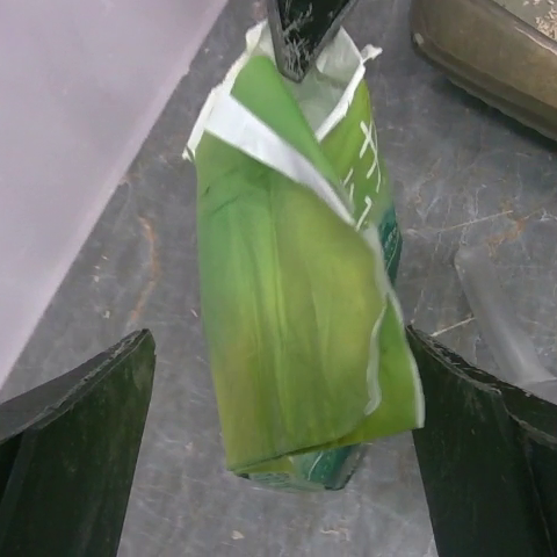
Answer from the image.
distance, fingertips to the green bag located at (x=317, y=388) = 32 mm
